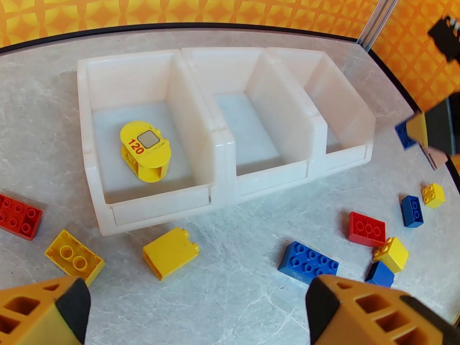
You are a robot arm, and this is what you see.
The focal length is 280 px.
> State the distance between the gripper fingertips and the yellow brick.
14.8 cm
